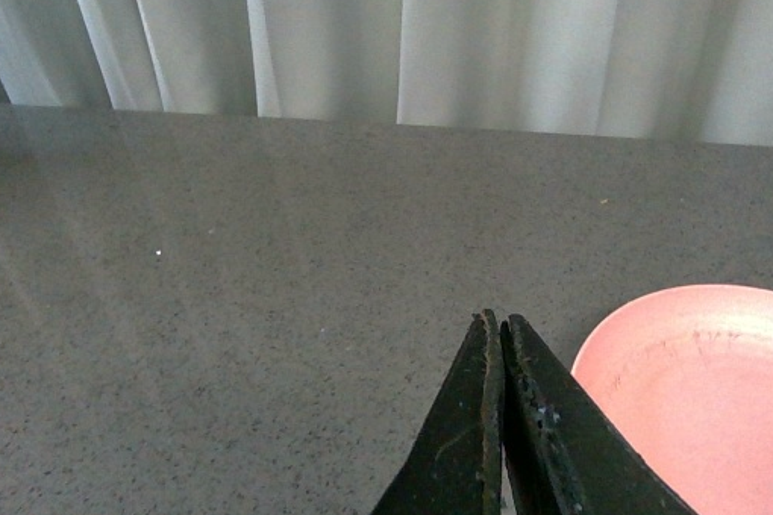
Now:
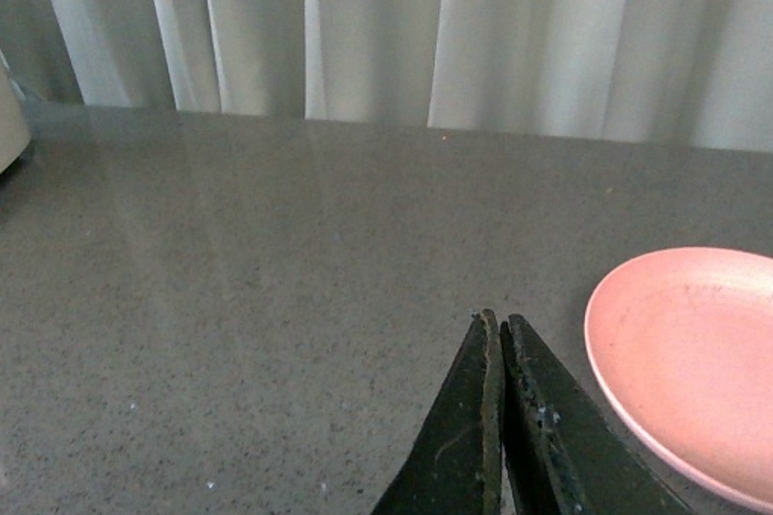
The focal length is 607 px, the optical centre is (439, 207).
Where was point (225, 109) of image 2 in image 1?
[166, 107]
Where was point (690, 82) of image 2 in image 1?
[699, 68]
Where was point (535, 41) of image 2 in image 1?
[518, 23]
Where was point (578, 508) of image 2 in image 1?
on the gripper
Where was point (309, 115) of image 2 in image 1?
[262, 113]
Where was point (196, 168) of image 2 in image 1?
[124, 182]
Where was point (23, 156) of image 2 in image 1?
out of view
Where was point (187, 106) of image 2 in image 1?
[123, 104]
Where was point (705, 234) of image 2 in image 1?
[718, 256]
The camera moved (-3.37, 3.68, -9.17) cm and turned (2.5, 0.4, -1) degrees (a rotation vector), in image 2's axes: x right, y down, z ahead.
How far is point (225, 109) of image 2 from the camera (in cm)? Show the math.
Same point in image 1: (166, 107)
Lens distortion: small
With the camera's turn undone = (166, 107) rotated by (-2.5, -0.4, 1) degrees = (164, 129)
Parallax in x = 164 - 225 = -61 px
Pixels from centre = 164 - 439 = -275 px
Depth = (focal length * move right - pixels from centre * move ahead) / parallax = (607 * (-3.37) - (-275) * (-9.17)) / (-61) = (-2045.59 - 2521.75) / (-61) = -4567.34 / (-61) = 74.9 cm
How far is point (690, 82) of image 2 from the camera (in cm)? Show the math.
Same point in image 1: (699, 68)
Lens distortion: small
With the camera's turn undone = (699, 68) rotated by (-2.5, -0.4, 1) degrees = (694, 100)
Parallax in y = 100 - 82 = 18 px
Pixels from centre = 100 - 207 = -107 px
Depth = (focal length * move down - pixels from centre * move ahead) / parallax = (607 * 3.68 - (-107) * (-9.17)) / 18 = (2233.76 - 981.19) / 18 = 1252.57 / 18 = 69.6 cm
